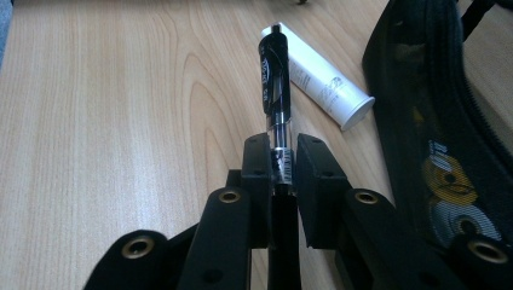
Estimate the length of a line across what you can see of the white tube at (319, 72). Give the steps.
Physical size ≈ 2.4 cm
Edges: (304, 91), (329, 61)
Apparent size = sqrt((329 - 304)^2 + (91 - 61)^2) = 39 px
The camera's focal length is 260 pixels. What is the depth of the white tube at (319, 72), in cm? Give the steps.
Depth = focal length * physical size / apparent size = 260 * 2.4 / 39 = 16.0 cm
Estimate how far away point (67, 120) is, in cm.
16.3
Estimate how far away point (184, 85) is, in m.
0.18
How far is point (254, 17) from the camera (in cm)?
22.1
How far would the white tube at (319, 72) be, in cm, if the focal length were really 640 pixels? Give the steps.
Depth = focal length * physical size / apparent size = 640 * 2.4 / 39 = 39.4 cm
